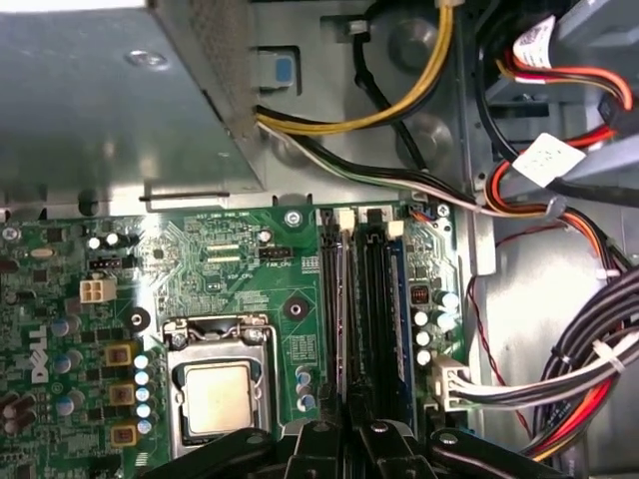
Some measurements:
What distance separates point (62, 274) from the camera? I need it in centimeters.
18.5 centimeters.
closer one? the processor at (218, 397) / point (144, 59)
Point (144, 59).
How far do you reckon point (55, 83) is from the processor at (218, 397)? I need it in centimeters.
15.0 centimeters.
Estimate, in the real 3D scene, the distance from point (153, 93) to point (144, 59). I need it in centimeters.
1.4 centimeters.
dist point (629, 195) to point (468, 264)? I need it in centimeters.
8.1 centimeters.
